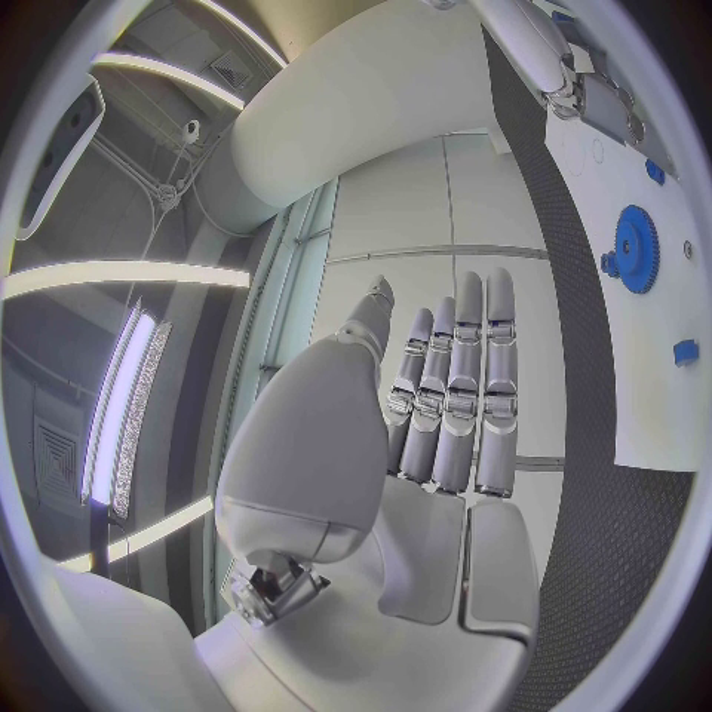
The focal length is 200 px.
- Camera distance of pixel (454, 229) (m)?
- 0.977 metres
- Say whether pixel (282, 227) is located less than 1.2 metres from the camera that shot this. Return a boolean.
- False
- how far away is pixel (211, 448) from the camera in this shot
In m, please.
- 1.418 metres
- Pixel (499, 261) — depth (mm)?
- 840 millimetres
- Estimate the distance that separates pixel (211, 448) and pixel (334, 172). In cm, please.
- 208.9 centimetres
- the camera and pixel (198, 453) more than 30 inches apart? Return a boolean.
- True
